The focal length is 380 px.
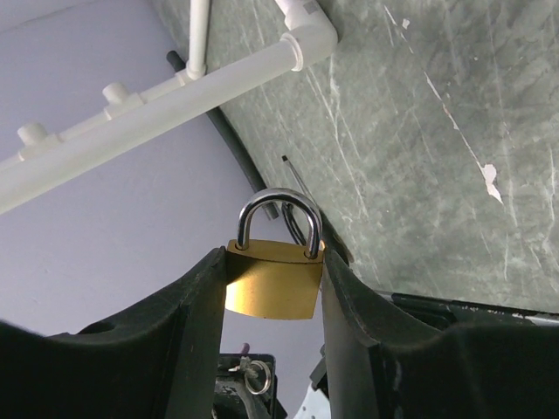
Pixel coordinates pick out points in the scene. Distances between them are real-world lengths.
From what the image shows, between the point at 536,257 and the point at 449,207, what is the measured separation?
79mm

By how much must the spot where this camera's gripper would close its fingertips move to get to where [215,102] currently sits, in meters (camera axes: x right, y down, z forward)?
(-0.050, -0.104, 0.156)

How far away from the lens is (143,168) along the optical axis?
729 millimetres

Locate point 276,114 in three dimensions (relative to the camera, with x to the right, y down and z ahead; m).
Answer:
(-0.004, -0.133, 0.534)

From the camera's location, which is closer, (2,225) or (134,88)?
(2,225)

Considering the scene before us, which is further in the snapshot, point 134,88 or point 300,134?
point 134,88

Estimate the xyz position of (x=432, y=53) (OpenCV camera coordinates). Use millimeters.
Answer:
(109, -111, 265)

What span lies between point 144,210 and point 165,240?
0.068 m

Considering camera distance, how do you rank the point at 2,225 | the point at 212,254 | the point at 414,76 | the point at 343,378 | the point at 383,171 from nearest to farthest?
1. the point at 343,378
2. the point at 212,254
3. the point at 414,76
4. the point at 383,171
5. the point at 2,225

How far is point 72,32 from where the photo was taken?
737mm

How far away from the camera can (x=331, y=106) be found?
40.9cm

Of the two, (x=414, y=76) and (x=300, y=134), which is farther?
(x=300, y=134)

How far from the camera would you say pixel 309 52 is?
321mm

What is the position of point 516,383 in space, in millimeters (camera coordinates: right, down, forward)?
(19, 14, 29)

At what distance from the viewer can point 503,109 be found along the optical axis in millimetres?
242

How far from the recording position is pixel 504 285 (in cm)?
32.8

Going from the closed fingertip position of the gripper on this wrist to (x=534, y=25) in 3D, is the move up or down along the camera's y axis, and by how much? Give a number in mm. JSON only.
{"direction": "up", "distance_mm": 118}

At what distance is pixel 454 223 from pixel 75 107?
695 mm

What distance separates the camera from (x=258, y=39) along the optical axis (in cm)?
46.5

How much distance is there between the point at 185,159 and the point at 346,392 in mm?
720

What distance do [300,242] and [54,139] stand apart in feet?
1.481

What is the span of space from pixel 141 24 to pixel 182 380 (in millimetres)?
851

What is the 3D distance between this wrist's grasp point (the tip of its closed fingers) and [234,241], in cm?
1.7

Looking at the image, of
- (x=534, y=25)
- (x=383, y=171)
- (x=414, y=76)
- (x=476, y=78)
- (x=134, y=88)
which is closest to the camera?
(x=534, y=25)

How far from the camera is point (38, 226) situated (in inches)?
26.44

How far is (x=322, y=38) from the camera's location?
32.3cm

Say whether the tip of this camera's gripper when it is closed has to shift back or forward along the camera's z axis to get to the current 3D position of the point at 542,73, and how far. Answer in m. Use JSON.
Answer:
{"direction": "forward", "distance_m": 0.060}
